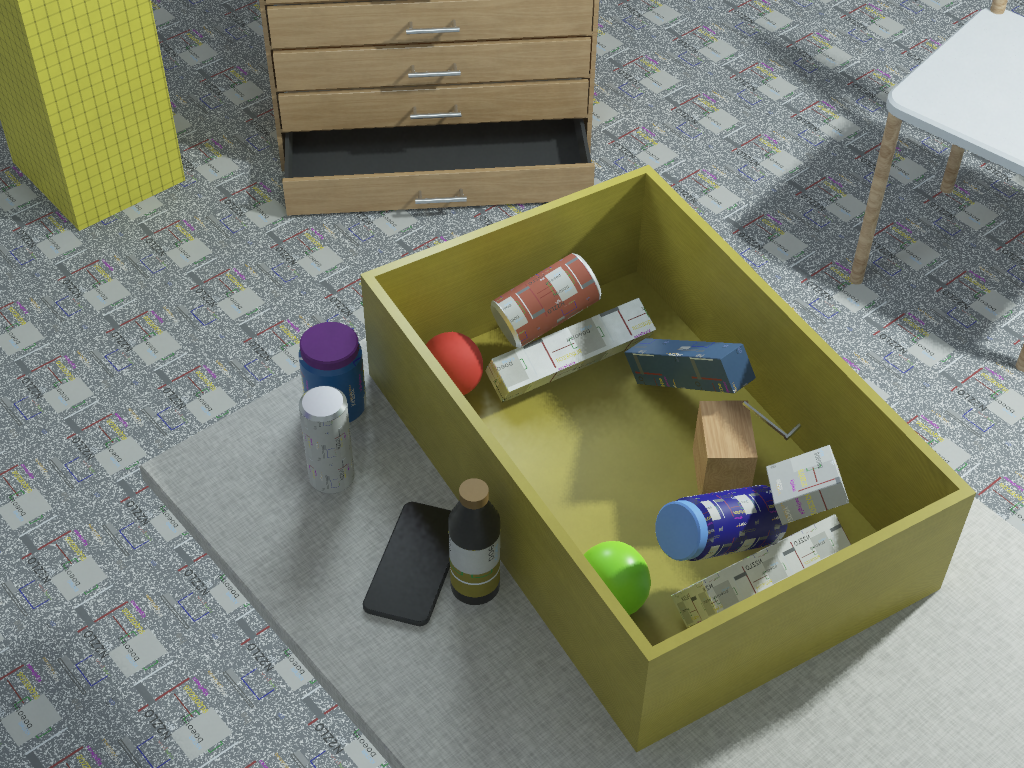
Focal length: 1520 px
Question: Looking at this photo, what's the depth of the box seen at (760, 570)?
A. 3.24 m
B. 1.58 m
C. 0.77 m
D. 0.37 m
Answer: B. 1.58 m

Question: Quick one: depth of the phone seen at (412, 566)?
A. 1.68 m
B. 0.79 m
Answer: A. 1.68 m

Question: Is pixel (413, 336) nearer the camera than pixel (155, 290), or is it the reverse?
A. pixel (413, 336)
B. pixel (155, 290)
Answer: A. pixel (413, 336)

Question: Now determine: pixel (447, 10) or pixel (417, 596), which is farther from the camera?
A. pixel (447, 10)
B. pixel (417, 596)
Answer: A. pixel (447, 10)

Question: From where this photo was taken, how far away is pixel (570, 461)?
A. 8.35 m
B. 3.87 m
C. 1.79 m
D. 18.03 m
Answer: C. 1.79 m

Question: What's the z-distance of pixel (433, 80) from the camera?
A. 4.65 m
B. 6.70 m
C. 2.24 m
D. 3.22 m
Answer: D. 3.22 m

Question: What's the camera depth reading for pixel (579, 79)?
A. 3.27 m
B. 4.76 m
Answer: A. 3.27 m

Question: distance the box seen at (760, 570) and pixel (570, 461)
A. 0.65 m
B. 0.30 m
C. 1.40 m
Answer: B. 0.30 m

